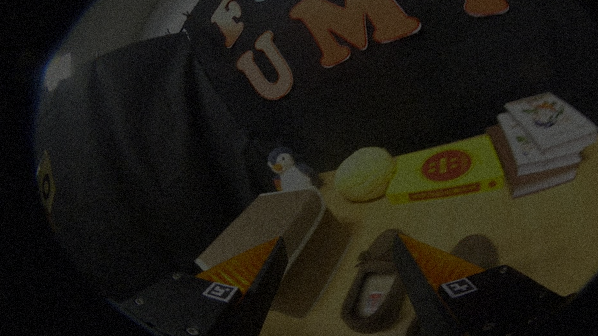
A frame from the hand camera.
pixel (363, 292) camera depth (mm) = 252
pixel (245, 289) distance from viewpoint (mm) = 86
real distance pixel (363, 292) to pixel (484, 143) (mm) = 448
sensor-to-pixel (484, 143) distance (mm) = 345
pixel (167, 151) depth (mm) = 914
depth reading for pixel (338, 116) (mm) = 744
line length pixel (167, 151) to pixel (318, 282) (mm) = 956
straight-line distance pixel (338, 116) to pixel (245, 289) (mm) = 738
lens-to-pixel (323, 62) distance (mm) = 626
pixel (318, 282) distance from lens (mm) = 339
